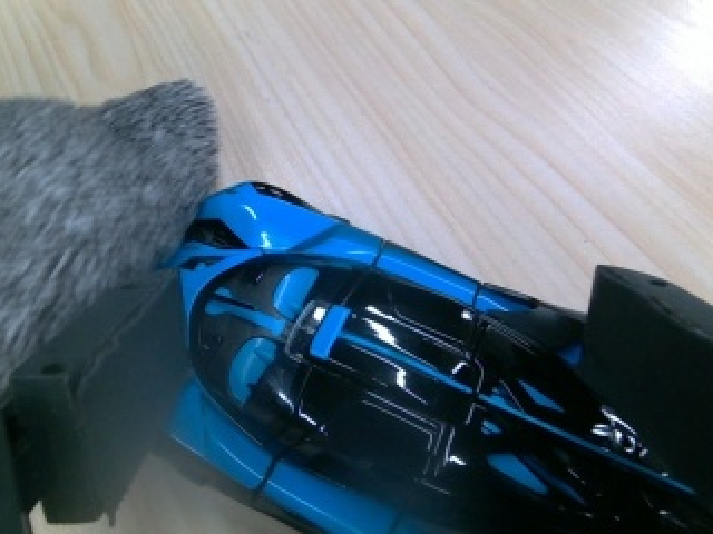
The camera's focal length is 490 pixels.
How do the spot at pixel (x=504, y=446) and the spot at pixel (x=580, y=305) compare, which is closer to the camera?
the spot at pixel (x=504, y=446)
The spot at pixel (x=469, y=368) is how far from the camera?
8.4 cm
is the spot at pixel (x=428, y=475) closer than 3 cm to the camera
Write 1 for yes and 0 for no.
0
Estimate depth: the spot at pixel (x=642, y=239).
15.4 cm
